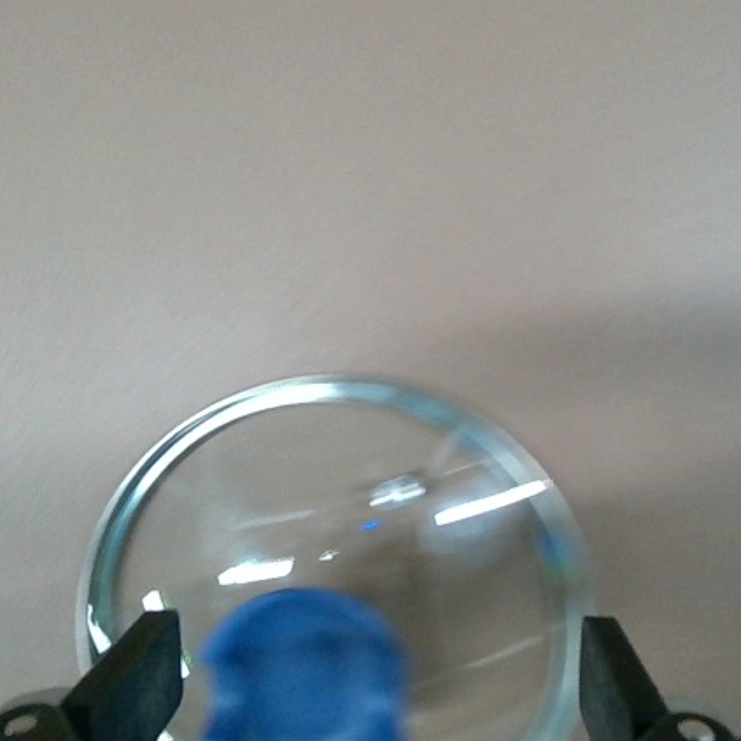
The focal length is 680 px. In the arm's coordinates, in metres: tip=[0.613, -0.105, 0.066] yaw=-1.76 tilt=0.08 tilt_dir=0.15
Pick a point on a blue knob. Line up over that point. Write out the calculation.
Blue knob: pixel (303, 691)
Going straight down, the gripper lands at: (385, 636)
Gap right in the image ≈ -0.023 m
Gap up in the image ≈ -0.015 m
Image right, in the arm's axes = (cos(yaw), sin(yaw)) = (cos(-1.76), sin(-1.76)) = (-0.188, -0.982)
Image up, in the arm's axes = (-sin(yaw), cos(yaw)) = (0.982, -0.188)
Move = gap right × image right + gap up × image up = -0.023 × (-0.188, -0.982) + (-0.015) × (0.982, -0.188) = (-0.010, 0.025) m
Goal = tip + move = (0.613, -0.105) + (-0.010, 0.025) = (0.603, -0.080) m
Length of the move = √((-0.010)² + 0.025²) = 0.027 m
Already lined up (within 0.02 m)? 0.027 ≥ 0.02, so no
